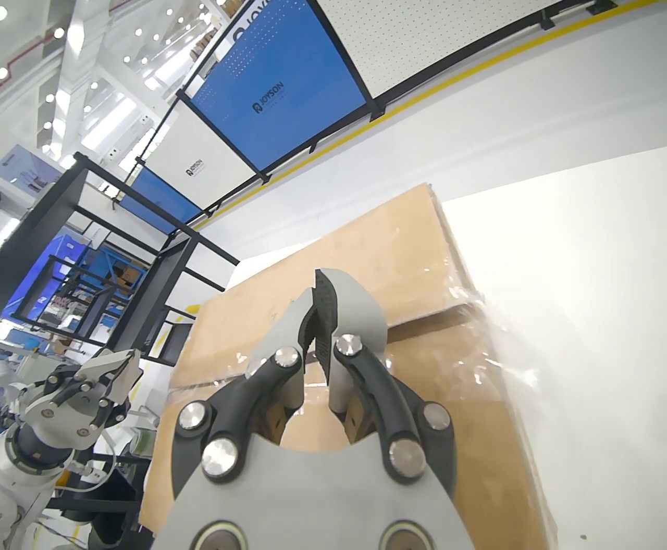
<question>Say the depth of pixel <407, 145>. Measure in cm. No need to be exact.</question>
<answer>The camera is 165 centimeters from pixel <407, 145>.</answer>
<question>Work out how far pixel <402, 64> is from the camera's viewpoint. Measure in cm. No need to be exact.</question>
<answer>Maybe 171 centimeters.</answer>
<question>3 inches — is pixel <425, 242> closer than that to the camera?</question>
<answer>No</answer>
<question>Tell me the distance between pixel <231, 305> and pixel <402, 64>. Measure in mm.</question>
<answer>Best guess: 2201 millimeters.</answer>
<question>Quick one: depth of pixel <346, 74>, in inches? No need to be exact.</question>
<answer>I'd estimate 73 inches.</answer>
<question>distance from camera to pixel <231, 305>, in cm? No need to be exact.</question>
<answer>I'd say 28 centimeters.</answer>
